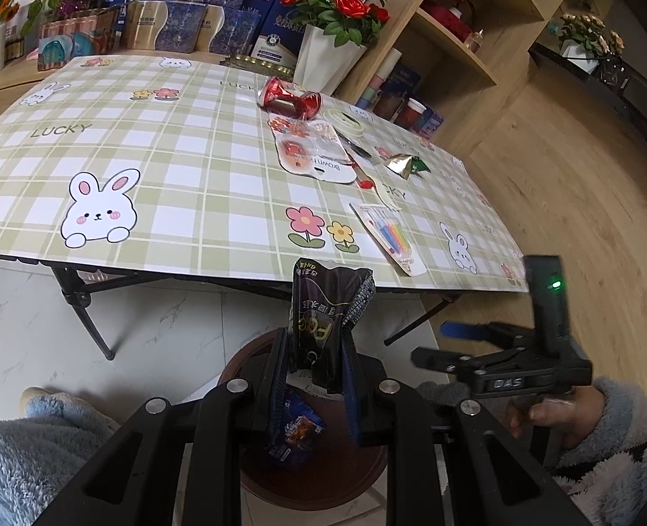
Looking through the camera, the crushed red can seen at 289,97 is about 360 mm away.
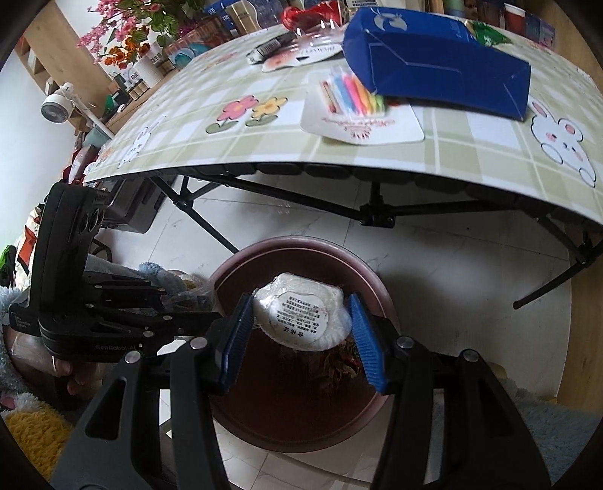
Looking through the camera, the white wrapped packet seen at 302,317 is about 108 mm away.
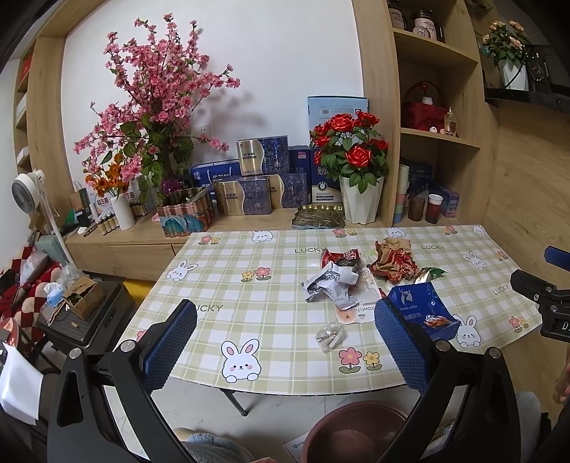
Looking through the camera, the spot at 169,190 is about 991 mm away.
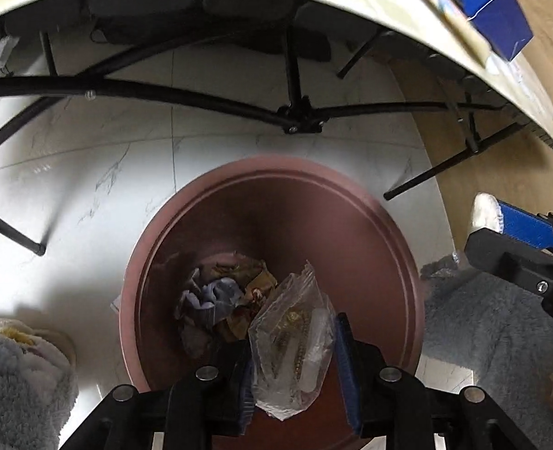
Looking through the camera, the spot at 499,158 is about 606 mm away.
